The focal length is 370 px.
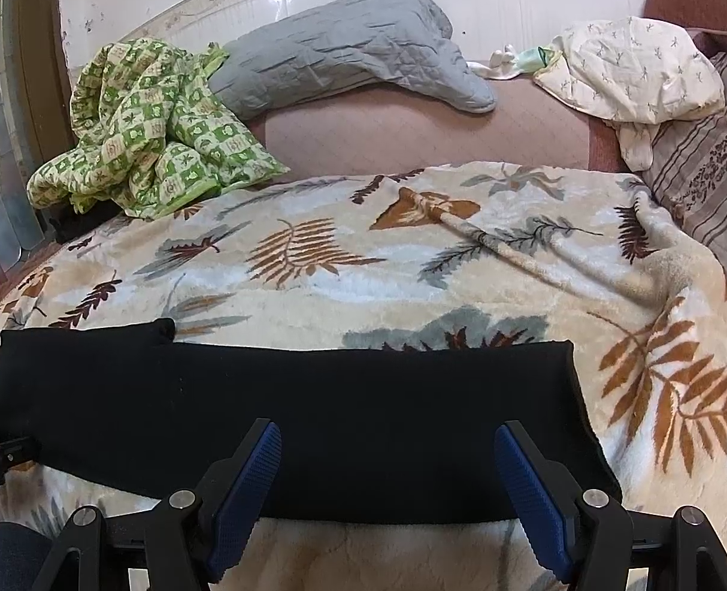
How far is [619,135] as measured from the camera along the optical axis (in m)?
0.510

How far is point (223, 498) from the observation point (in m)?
0.073

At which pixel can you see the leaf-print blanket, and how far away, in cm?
[375,262], 36.8 cm

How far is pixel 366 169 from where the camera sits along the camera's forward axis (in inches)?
26.63

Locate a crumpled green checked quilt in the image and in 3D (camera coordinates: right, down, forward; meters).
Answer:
(147, 135), at (-0.414, -0.313, 0.574)

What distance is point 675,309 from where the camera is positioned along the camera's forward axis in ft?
0.621

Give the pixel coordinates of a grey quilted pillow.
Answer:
(344, 54)

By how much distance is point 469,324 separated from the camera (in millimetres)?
269

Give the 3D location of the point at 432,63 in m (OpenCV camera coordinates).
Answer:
(0.107, -0.390, 0.524)

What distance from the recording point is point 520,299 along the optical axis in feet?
0.928

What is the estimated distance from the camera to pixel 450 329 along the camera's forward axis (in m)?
0.268

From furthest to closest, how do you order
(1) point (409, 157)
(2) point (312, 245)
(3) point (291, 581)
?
(1) point (409, 157)
(2) point (312, 245)
(3) point (291, 581)

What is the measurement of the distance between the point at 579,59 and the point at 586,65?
21mm

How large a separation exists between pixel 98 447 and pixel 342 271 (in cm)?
26.7

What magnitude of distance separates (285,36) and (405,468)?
30.35 inches

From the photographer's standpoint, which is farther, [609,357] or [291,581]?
[609,357]

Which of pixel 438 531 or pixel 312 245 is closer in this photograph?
pixel 438 531

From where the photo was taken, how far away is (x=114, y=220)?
0.686 meters

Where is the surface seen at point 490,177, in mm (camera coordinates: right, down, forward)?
(192, -185, 525)

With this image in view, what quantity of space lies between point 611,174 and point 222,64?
2.878ft
